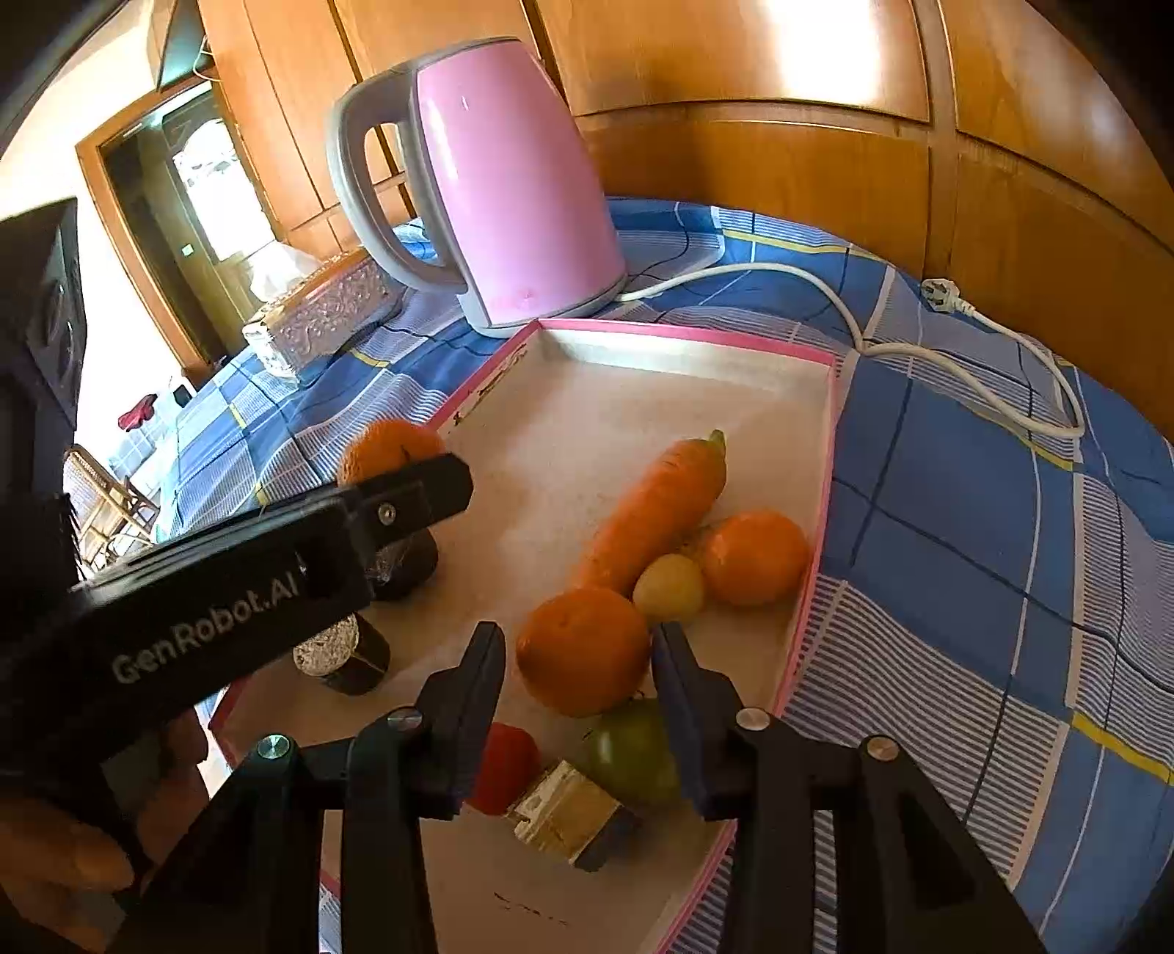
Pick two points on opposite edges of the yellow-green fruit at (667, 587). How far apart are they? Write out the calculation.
Physical size ≈ 2.5 cm
Endpoints: (634, 588), (706, 586)
Size in the image = √((706 − 634)² + (588 − 586)²) = 72 px
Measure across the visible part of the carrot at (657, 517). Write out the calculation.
Physical size ≈ 2.8 cm
Endpoints: (627, 492), (684, 540)
Size in the image = √((684 − 627)² + (540 − 492)²) = 75 px
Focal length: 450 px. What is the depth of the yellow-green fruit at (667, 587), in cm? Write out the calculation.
Distance from the camera = focal length × physical size / size in the image = 450 × 2.5 / 72 = 15.6 cm
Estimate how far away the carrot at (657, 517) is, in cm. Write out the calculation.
Distance from the camera = focal length × physical size / size in the image = 450 × 2.8 / 75 = 16.8 cm
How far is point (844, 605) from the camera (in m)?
0.150
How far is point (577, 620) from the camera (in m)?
0.119
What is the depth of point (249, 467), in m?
0.339
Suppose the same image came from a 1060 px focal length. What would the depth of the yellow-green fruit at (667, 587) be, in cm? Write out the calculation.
Distance from the camera = focal length × physical size / size in the image = 1060 × 2.5 / 72 = 36.8 cm
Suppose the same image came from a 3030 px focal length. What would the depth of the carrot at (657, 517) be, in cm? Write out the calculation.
Distance from the camera = focal length × physical size / size in the image = 3030 × 2.8 / 75 = 113.1 cm
